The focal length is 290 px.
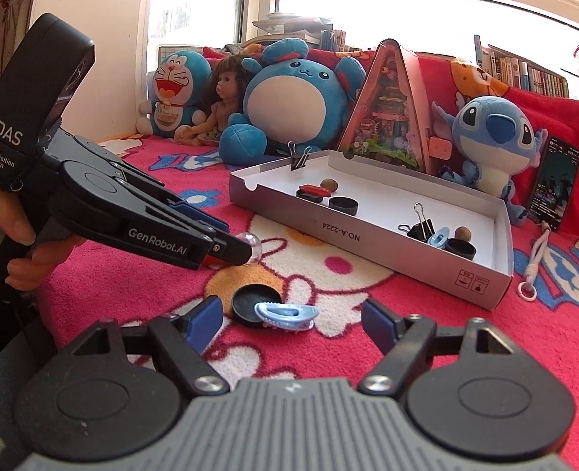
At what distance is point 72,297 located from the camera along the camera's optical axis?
17.6cm

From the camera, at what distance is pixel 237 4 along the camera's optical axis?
2.593ft

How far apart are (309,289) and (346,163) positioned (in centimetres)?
32.0

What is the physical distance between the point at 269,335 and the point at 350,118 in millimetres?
423

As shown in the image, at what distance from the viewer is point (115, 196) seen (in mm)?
113

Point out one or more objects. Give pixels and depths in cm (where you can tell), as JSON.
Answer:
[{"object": "light-blue hair clip", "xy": [286, 314], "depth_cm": 17.3}, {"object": "phone", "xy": [554, 186]}, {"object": "white lanyard", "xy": [535, 259], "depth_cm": 23.9}, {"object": "black cap", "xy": [251, 300]}, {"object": "bulb", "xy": [252, 246]}]

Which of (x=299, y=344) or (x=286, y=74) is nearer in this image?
(x=299, y=344)

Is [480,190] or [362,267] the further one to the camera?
[480,190]

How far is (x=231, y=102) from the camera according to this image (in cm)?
58.5

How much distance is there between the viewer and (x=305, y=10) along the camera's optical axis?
774mm

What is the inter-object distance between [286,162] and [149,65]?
23.98 inches

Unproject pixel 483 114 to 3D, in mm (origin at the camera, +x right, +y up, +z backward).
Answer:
(291, 180, -335)

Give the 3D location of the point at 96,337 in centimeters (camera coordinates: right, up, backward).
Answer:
(-6.1, -3.3, -7.3)

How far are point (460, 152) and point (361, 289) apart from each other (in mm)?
348

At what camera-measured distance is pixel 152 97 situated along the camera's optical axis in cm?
67.0

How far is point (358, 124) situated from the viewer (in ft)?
1.591

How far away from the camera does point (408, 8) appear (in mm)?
576
